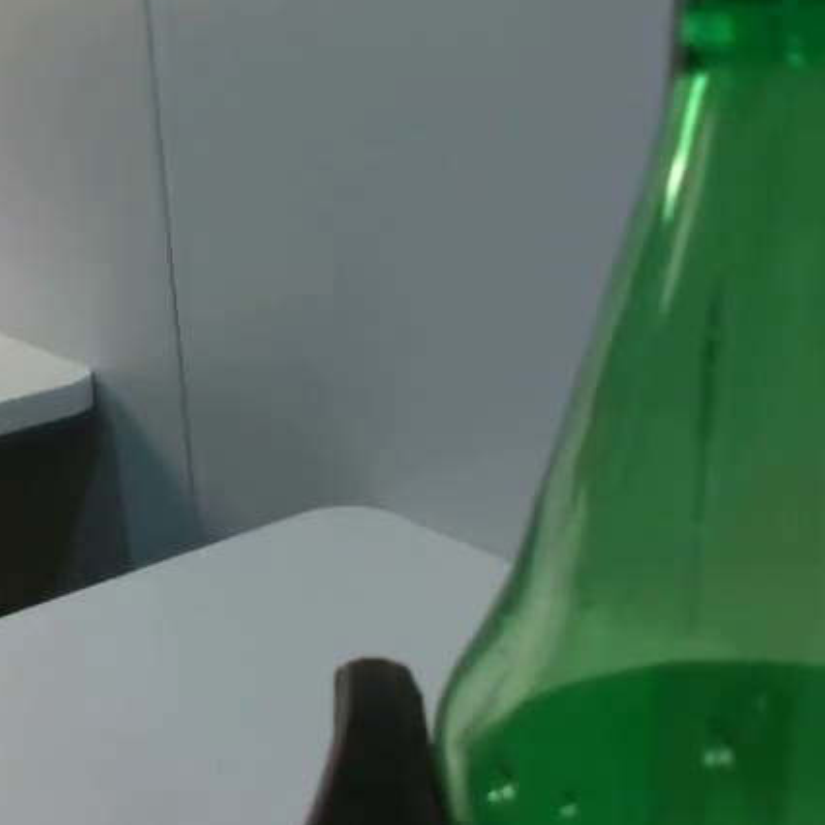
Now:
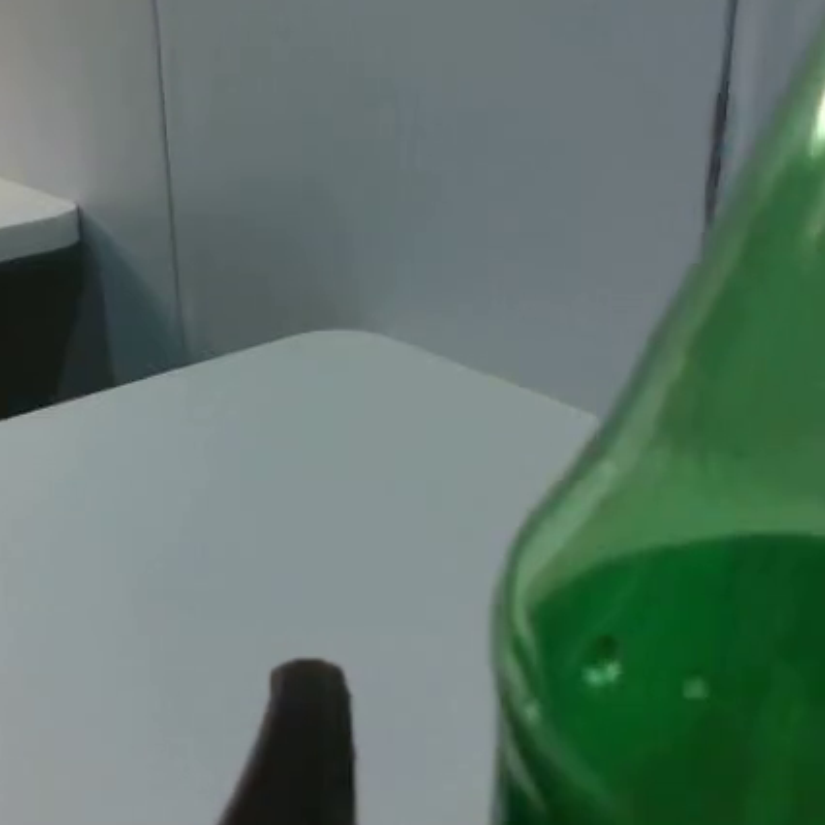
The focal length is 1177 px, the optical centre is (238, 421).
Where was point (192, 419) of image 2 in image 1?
[204, 609]
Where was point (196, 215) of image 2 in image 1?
[206, 387]
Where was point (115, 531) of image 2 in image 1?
[128, 740]
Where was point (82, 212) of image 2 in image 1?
[96, 377]
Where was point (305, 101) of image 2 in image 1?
[308, 288]
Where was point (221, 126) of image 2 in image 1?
[229, 306]
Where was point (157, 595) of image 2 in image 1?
[171, 815]
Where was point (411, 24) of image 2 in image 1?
[408, 224]
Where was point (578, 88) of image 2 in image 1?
[569, 291]
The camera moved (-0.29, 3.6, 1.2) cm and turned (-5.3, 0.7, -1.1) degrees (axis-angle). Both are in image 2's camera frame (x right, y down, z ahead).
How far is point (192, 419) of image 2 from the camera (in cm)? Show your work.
In image 1: (204, 609)
Lens distortion: small
Without the rotation = (204, 609) rotated by (5.3, -0.7, 1.1) degrees = (187, 498)
Shift in y = 498 − 419 = 79 px
Pixels from centre = 498 − 421 = 77 px
Depth = (focal length × move down − pixels from centre × move ahead) ÷ shift = (1177 × 3.6 − 77 × 1.2) ÷ 79 = (4237.2 − 92.4) ÷ 79 = 4144.8 ÷ 79 = 52.5 cm
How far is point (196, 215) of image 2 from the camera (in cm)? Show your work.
In image 1: (206, 387)
Lens distortion: small
Without the rotation = (206, 387) rotated by (5.3, -0.7, 1.1) degrees = (193, 277)
Shift in y = 277 − 215 = 62 px
Pixels from centre = 277 − 421 = -144 px
Depth = (focal length × move down − pixels from centre × move ahead) ÷ shift = (1177 × 3.6 − (-144) × 1.2) ÷ 62 = (4237.2 − (-172.8)) ÷ 62 = 4410 ÷ 62 = 71.1 cm
